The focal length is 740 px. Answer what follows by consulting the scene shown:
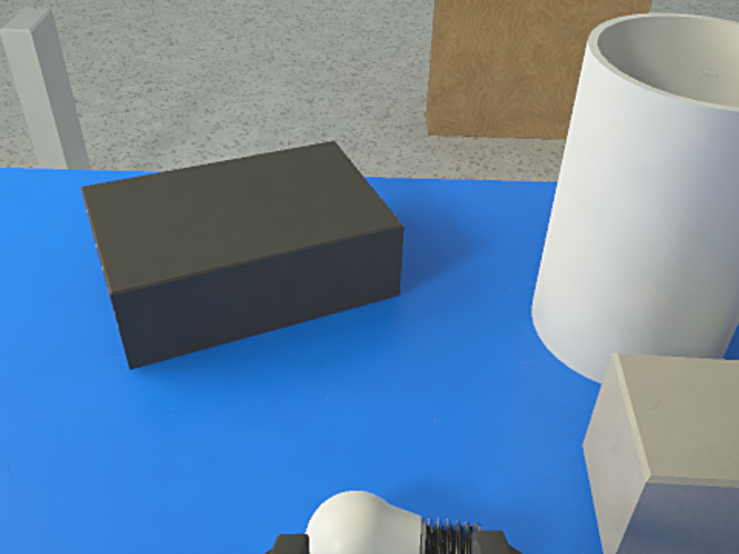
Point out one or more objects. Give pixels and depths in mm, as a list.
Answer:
- cube (696, 459): 192 mm
- mug (675, 185): 220 mm
- bulb (381, 528): 200 mm
- box (240, 248): 275 mm

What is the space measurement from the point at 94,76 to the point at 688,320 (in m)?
2.423

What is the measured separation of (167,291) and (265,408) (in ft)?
0.175

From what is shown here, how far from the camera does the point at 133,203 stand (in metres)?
0.296

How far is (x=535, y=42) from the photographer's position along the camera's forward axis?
6.428 ft

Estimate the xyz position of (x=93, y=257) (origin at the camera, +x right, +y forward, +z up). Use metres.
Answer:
(-0.119, 0.330, 0.008)

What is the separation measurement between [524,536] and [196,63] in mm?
2456

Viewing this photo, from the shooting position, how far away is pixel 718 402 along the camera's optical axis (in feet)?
0.681

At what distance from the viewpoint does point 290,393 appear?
271 mm

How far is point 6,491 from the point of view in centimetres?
23.7

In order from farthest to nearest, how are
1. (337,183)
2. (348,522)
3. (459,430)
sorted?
(337,183)
(459,430)
(348,522)

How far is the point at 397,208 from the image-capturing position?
36.5 centimetres

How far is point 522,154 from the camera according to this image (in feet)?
6.791

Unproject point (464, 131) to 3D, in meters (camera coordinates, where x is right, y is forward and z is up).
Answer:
(0.273, 2.127, 0.418)

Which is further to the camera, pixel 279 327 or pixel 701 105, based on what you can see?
pixel 279 327

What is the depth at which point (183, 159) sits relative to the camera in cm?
199.9

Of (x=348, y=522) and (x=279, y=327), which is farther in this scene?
(x=279, y=327)

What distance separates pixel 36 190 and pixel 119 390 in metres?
0.148
